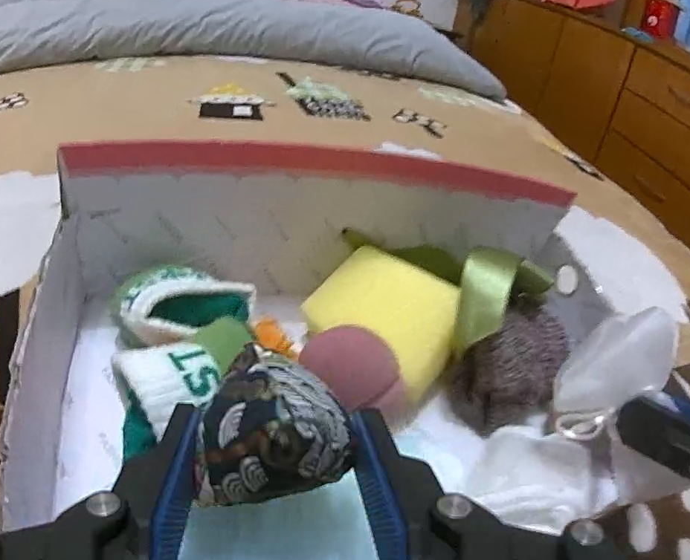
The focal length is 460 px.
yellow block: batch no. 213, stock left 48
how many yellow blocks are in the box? just one
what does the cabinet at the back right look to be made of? brown wood
Is the yellow sponge block located at x=384, y=306 nearer the camera than the pink makeup sponge located at x=352, y=366, or is it the reverse? Format: JSON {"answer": "pink makeup sponge"}
Which of the dark patterned fabric pouch located at x=273, y=437 and the pale blue cloth located at x=278, y=551 is the camera farther from? Format: JSON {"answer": "pale blue cloth"}
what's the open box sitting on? The box is sitting on a bed with a patterned tan cover.
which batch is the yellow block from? batch 213
I want to know how far the green ribbon located at x=489, y=292 is from the camera. Give it in m. Format: JSON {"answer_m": 0.193}
